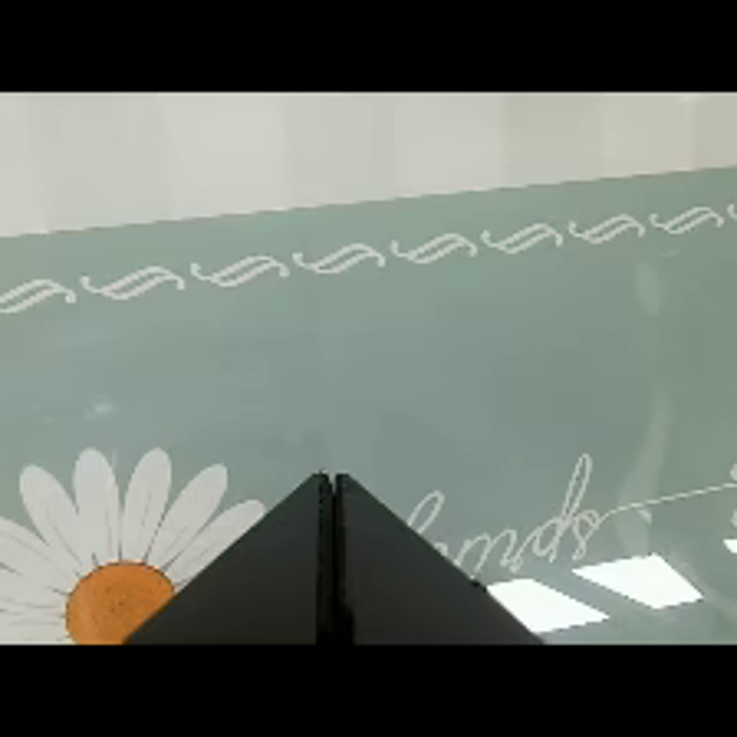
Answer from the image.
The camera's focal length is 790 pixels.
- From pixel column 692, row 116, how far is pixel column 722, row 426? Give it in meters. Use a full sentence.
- The estimated distance from pixel column 722, row 426 to pixel column 692, row 116 is 0.125 meters.
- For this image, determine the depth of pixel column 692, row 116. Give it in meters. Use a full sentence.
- In camera coordinates, pixel column 692, row 116 has a depth of 0.297 meters.
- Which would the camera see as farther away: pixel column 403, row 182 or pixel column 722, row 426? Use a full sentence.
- Comparing how far pixel column 403, row 182 and pixel column 722, row 426 are from the camera, the farther is pixel column 722, row 426.
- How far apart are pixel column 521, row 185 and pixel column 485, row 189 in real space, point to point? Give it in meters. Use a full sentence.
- The estimated distance from pixel column 485, row 189 to pixel column 521, row 185 is 0.014 meters.
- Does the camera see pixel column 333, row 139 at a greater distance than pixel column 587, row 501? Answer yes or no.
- No.
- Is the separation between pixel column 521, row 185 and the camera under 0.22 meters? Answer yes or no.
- No.
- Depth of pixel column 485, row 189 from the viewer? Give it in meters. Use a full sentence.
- Pixel column 485, row 189 is at a depth of 0.281 meters.
